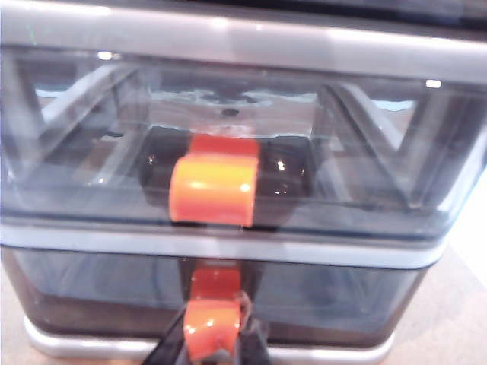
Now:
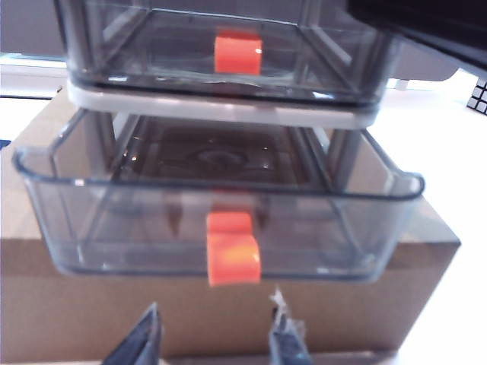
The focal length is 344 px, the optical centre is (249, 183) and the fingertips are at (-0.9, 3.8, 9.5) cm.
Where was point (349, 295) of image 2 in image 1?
out of view
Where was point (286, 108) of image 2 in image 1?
[299, 239]
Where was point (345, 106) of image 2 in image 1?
[392, 239]
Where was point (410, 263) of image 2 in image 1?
out of view
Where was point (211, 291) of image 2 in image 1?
out of view
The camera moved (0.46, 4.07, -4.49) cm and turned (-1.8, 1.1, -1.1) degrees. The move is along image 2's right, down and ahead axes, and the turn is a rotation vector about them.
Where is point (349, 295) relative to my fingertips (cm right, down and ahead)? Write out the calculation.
In image 1: out of view, so can't triangulate
Estimated depth ≈ 18.9 cm
Right of the camera = (x - centre x) · depth / focal length = (349 - 249) · 18.9 / 344 = 5.5 cm
Down from the camera = (y - centre y) · depth / focal length = (295 - 183) · 18.9 / 344 = 6.2 cm
From the fingertips = (right, down, depth) - fingertips = (5.5, 6.2, 18.9) - (-0.9, 3.8, 9.5) = (6.4, 2.4, 9.4) cm
Is that point where the fingertips would close? no
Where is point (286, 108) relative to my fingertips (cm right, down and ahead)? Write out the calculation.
In image 1: (299, 239)
Lens distortion: small
With the camera's turn undone = (299, 239) rotated by (1.8, -1.1, 1.1) degrees = (291, 229)
Disparity in y = 229 - 108 = 121 px
Pixels from centre = 229 - 183 = 46 px
Depth = (focal length · move down - pixels from centre · move ahead) / disparity = (344 · 4.07 - 46 · (-4.49)) / 121 = (1400.08 - (-206.54)) / 121 = 1606.62 / 121 = 13.3 cm
Right of the camera = (x - centre x) · depth / focal length = (286 - 249) · 13.3 / 344 = 1.4 cm
Down from the camera = (y - centre y) · depth / focal length = (108 - 183) · 13.3 / 344 = -2.9 cm
From the fingertips = (right, down, depth) - fingertips = (1.4, -2.9, 13.3) - (-0.9, 3.8, 9.5) = (2.3, -6.7, 3.8) cm
Is that point where the fingertips would close? no
